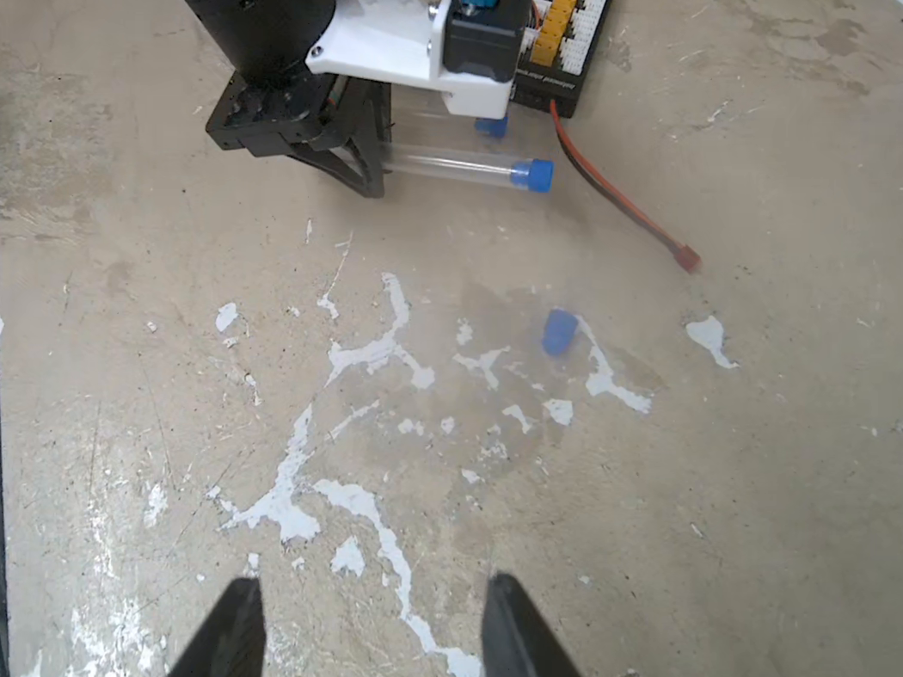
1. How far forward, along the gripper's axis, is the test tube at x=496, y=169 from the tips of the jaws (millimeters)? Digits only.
272
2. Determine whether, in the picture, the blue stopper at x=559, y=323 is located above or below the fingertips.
above
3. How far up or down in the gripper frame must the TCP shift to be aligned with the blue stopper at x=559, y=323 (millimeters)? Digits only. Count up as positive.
-72
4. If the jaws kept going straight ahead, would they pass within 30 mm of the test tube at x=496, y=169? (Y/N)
N
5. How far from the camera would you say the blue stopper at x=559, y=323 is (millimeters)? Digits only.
315
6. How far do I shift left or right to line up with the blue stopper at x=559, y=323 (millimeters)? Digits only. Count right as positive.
+101
